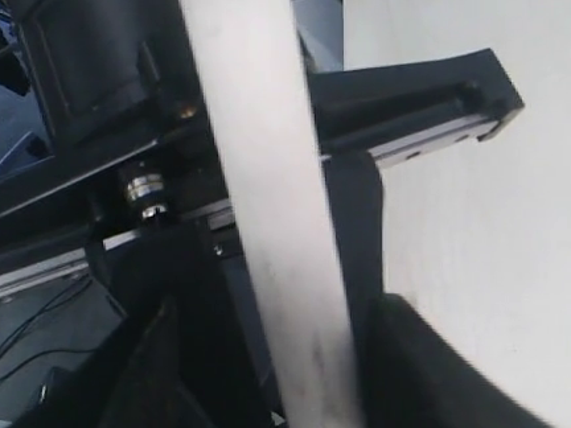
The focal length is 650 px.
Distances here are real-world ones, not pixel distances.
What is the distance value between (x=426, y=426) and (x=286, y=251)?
2.9 cm

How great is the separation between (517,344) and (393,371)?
25.7 cm

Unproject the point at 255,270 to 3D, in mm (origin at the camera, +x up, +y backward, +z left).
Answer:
(-8, -96, 4)

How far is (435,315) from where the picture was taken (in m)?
0.364

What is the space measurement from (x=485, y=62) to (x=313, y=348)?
3.18 inches

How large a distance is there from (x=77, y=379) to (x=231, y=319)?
3.6 centimetres

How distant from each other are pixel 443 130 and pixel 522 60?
32.6 centimetres

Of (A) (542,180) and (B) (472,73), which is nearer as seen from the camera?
(B) (472,73)

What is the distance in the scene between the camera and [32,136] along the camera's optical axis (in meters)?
1.782

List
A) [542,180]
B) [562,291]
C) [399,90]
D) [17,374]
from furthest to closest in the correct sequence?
[17,374], [542,180], [562,291], [399,90]

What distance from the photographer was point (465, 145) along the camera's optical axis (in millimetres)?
419

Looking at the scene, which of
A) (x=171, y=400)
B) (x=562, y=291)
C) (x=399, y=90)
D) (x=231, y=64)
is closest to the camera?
(x=231, y=64)

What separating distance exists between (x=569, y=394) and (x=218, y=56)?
28.5 cm

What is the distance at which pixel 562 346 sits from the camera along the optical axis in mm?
323

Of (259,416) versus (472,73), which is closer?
(259,416)

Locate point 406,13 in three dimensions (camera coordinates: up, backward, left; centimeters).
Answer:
(16.5, -52.9, -9.9)

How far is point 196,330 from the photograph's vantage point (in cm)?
11.8

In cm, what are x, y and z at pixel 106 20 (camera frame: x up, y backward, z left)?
(4.0, -13.2, 3.7)

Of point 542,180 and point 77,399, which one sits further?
point 542,180

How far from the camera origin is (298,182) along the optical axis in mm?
90

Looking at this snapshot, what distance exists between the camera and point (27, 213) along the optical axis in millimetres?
125

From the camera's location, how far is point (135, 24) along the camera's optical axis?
0.131 m

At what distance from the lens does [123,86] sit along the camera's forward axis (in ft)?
0.421
